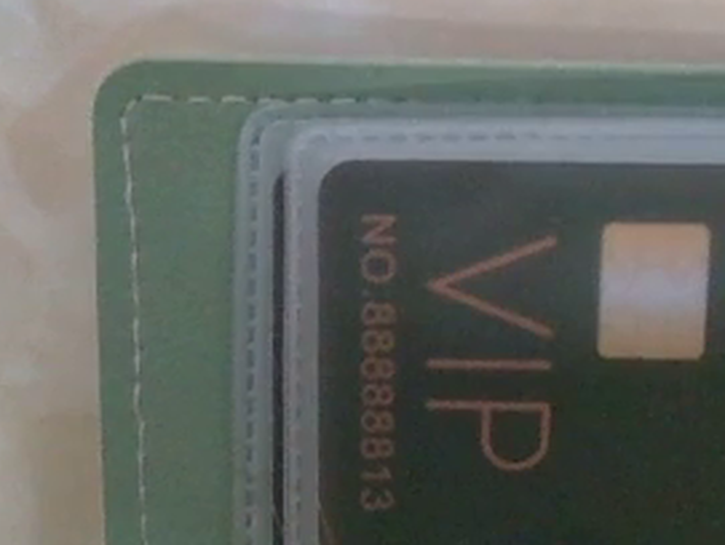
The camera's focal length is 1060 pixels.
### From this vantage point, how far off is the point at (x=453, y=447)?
84 mm.

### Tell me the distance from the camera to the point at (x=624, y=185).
81 mm.

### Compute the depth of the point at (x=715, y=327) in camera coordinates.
83 mm.

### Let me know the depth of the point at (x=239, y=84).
90 mm.

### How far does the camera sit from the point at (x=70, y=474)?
103 mm.

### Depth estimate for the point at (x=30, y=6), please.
95 mm.

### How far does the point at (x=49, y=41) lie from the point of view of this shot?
96 mm.

